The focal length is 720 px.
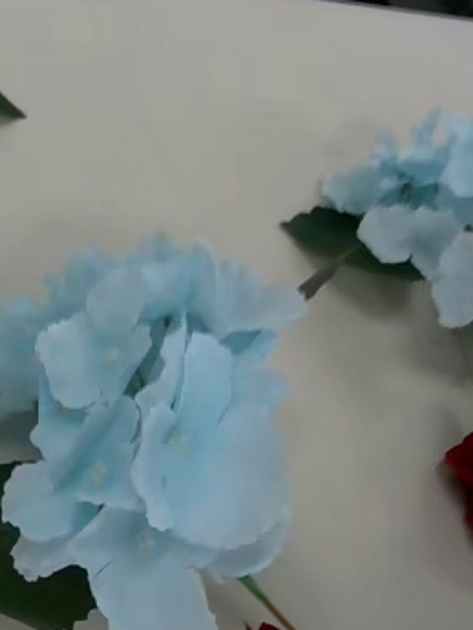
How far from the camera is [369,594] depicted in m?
0.362

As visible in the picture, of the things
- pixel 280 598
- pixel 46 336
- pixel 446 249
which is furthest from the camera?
pixel 446 249

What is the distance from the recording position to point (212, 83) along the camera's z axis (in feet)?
1.568

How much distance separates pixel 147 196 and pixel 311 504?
185 mm

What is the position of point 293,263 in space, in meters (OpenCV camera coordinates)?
(0.033, -0.031, 0.443)

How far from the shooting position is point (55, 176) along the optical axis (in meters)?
0.360

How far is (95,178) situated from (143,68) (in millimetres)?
105

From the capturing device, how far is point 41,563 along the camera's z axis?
191mm

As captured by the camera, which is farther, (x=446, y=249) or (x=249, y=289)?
(x=446, y=249)

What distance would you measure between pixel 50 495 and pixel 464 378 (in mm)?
364

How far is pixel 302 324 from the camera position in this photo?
42.3cm

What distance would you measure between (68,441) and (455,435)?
0.322 meters

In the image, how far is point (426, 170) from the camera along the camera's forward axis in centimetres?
44.4

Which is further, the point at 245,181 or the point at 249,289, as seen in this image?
the point at 245,181

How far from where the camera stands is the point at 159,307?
0.219 meters

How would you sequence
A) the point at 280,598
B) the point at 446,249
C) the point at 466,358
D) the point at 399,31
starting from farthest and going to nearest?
the point at 399,31 > the point at 466,358 > the point at 446,249 > the point at 280,598

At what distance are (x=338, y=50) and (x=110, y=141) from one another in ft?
0.944

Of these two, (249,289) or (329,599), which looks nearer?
(249,289)

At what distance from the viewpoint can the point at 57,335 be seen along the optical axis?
0.719ft

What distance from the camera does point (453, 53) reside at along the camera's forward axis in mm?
751

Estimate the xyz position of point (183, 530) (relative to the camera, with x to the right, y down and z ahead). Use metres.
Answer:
(-0.014, 0.056, 0.186)

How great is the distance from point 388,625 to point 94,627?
16.1 cm

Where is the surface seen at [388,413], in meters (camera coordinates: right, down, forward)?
(0.089, 0.059, 0.434)
